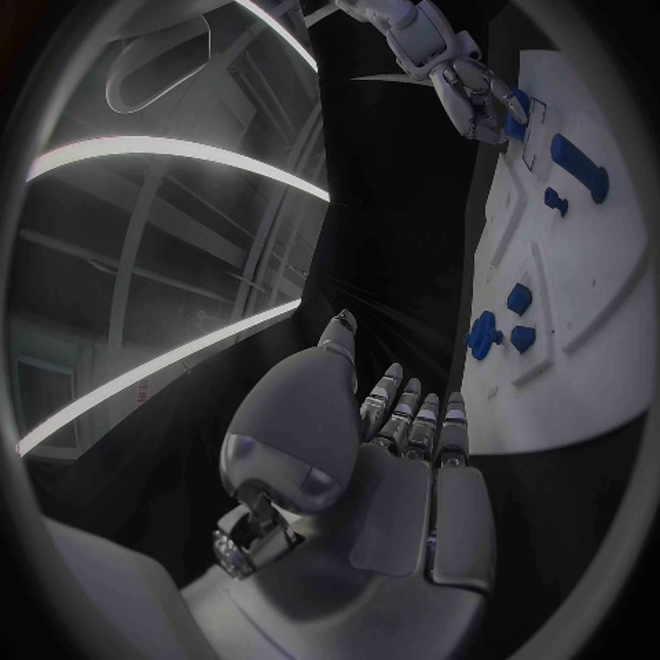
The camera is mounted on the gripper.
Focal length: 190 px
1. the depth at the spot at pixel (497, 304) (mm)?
Roughly 188 millimeters.
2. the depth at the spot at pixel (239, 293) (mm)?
Roughly 2857 millimeters.
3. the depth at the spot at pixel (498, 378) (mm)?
Roughly 147 millimeters.
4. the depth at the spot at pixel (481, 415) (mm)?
Roughly 160 millimeters.
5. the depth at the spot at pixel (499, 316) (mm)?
Roughly 173 millimeters.
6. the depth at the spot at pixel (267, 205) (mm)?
Roughly 2742 millimeters.
